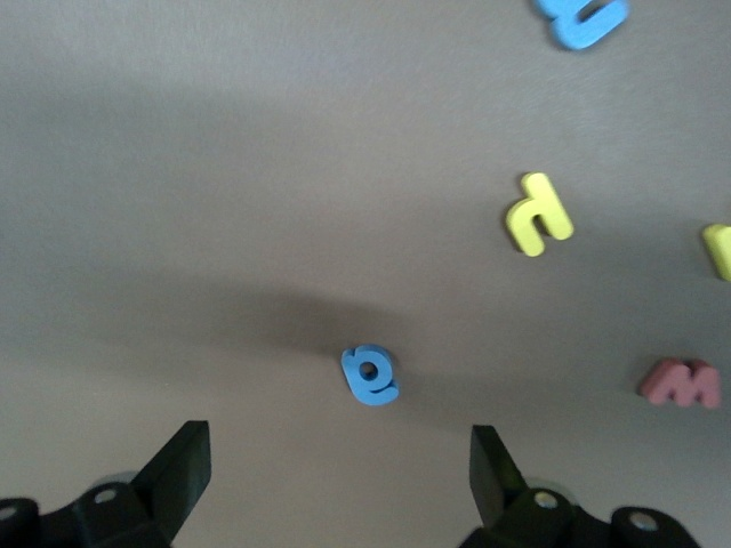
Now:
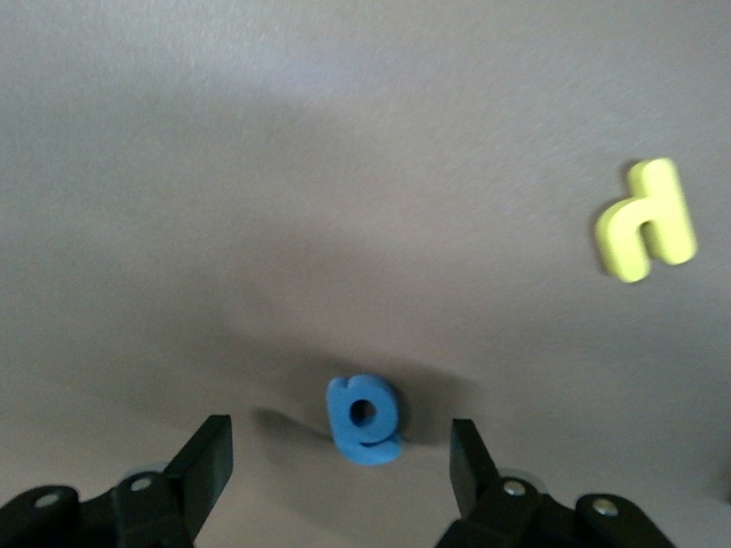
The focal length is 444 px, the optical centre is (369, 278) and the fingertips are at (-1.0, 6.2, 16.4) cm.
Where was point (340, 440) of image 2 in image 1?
[355, 390]
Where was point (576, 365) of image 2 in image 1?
[507, 317]
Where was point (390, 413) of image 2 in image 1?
[387, 368]
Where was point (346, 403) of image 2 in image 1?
[356, 365]
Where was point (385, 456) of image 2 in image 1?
[388, 397]
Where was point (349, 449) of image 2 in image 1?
[362, 395]
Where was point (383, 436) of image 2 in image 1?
[385, 384]
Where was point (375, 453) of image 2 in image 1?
[381, 396]
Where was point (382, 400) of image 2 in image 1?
[380, 360]
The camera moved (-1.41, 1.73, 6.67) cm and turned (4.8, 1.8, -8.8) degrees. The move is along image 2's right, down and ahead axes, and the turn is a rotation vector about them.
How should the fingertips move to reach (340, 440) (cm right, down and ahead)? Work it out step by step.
Match in image 1: (355, 390)
Lens distortion: small
Without the rotation = (355, 390) rotated by (-4.8, -1.8, 8.8) degrees = (320, 426)
Disparity in x = 320 - 340 = -20 px
Pixels from centre = 320 - 369 = -49 px
Depth = (focal length * move right - pixels from centre * move ahead) / disparity = (444 * (-1.41) - (-49) * 6.67) / (-20) = (-626.04 - (-326.83)) / (-20) = -299.21 / (-20) = 15.0 cm
Right of the camera = (x - centre x) * depth / focal length = (340 - 369) * 15.0 / 444 = -1.0 cm
Down from the camera = (y - centre y) * depth / focal length = (440 - 278) * 15.0 / 444 = 5.5 cm
Offset = (right, down, depth) - fingertips = (-1.0, 5.5, 15.0) - (-1.0, 6.2, 16.4) = (0.0, -0.7, -1.4) cm
Would closing now pinch that exact spot? yes
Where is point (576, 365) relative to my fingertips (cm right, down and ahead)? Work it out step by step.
Match in image 1: (507, 317)
Lens distortion: small
Without the rotation = (507, 317) rotated by (-4.8, -1.8, 8.8) degrees = (483, 374)
Disparity in x = 483 - 576 = -93 px
Pixels from centre = 483 - 369 = 114 px
Depth = (focal length * move right - pixels from centre * move ahead) / disparity = (444 * (-1.41) - 114 * 6.67) / (-93) = (-626.04 - 760.38) / (-93) = -1386.42 / (-93) = 14.9 cm
Right of the camera = (x - centre x) * depth / focal length = (576 - 369) * 14.9 / 444 = 6.9 cm
Down from the camera = (y - centre y) * depth / focal length = (365 - 278) * 14.9 / 444 = 2.9 cm
Offset = (right, down, depth) - fingertips = (6.9, 2.9, 14.9) - (-1.0, 6.2, 16.4) = (7.9, -3.3, -1.5) cm
Would closing now pinch that exact spot? no
